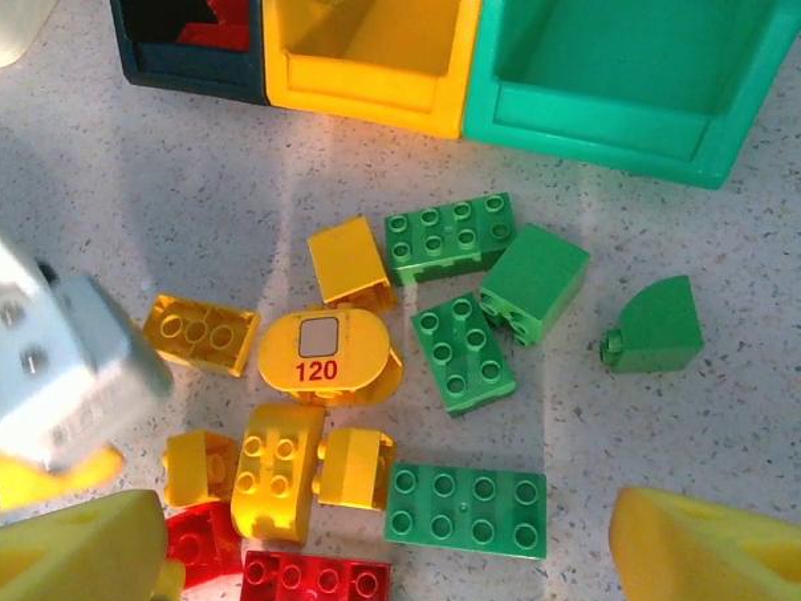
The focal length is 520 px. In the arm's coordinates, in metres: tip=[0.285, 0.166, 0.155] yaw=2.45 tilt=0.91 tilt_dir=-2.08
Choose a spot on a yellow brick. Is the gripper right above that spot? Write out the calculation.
Yellow brick: at (277, 463)
Where the gripper would land: (458, 540)
Gap right in the image ≈ -0.079 m
Gap up in the image ≈ 0.034 m
Image right, in the arm's axes = (cos(yaw), sin(yaw)) = (cos(2.45), sin(2.45)) = (-0.770, 0.638)
Image up, in the arm's axes = (-sin(yaw), cos(yaw)) = (-0.638, -0.770)
Move = gap right · image right + gap up · image up = -0.079 · (-0.770, 0.638) + 0.034 · (-0.638, -0.770) = (0.039, -0.077) m
Goal = tip + move = (0.285, 0.166) + (0.039, -0.077) = (0.324, 0.089) m
Distance to move = √(0.039² + (-0.077)²) = 0.086 m
Lined up (within 0.02 m)? 0.086 ≥ 0.02, so no
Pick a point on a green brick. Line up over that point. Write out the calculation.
Green brick: at (466, 510)
Where the gripper would land: (458, 540)
Gap right in the image ≈ 0.004 m
Gap up in the image ≈ 0.011 m
Image right, in the arm's axes = (cos(yaw), sin(yaw)) = (cos(2.45), sin(2.45)) = (-0.770, 0.638)
Image up, in the arm's axes = (-sin(yaw), cos(yaw)) = (-0.638, -0.770)
Move = gap right · image right + gap up · image up = 0.004 · (-0.770, 0.638) + 0.011 · (-0.638, -0.770) = (-0.010, -0.006) m
Goal = tip + move = (0.285, 0.166) + (-0.010, -0.006) = (0.275, 0.160) m
Distance to move = √((-0.010)² + (-0.006)²) = 0.012 m
Lined up before moving (within 0.02 m)? 0.012 < 0.02, so yes
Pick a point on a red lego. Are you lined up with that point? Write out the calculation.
Red lego: at (295, 596)
Where the gripper would land: (458, 540)
Gap right in the image ≈ -0.068 m
Gap up in the image ≈ -0.020 m
Image right, in the arm's axes = (cos(yaw), sin(yaw)) = (cos(2.45), sin(2.45)) = (-0.770, 0.638)
Image up, in the arm's axes = (-sin(yaw), cos(yaw)) = (-0.638, -0.770)
Move = gap right · image right + gap up · image up = -0.068 · (-0.770, 0.638) + (-0.020) · (-0.638, -0.770) = (0.065, -0.028) m
Goal = tip + move = (0.285, 0.166) + (0.065, -0.028) = (0.350, 0.138) m
Distance to move = √(0.065² + (-0.028)²) = 0.071 m
Lined up (within 0.02 m)? 0.071 ≥ 0.02, so no
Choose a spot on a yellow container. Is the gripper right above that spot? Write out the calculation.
Yellow container: at (371, 65)
Where the gripper would land: (458, 540)
Gap right in the image ≈ -0.024 m
Gap up in the image ≈ 0.230 m
Image right, in the arm's axes = (cos(yaw), sin(yaw)) = (cos(2.45), sin(2.45)) = (-0.770, 0.638)
Image up, in the arm's axes = (-sin(yaw), cos(yaw)) = (-0.638, -0.770)
Move = gap right · image right + gap up · image up = -0.024 · (-0.770, 0.638) + 0.230 · (-0.638, -0.770) = (-0.128, -0.192) m
Goal = tip + move = (0.285, 0.166) + (-0.128, -0.192) = (0.157, -0.026) m
Distance to move = √((-0.128)² + (-0.192)²) = 0.231 m
Lined up (within 0.02 m)? 0.231 ≥ 0.02, so no
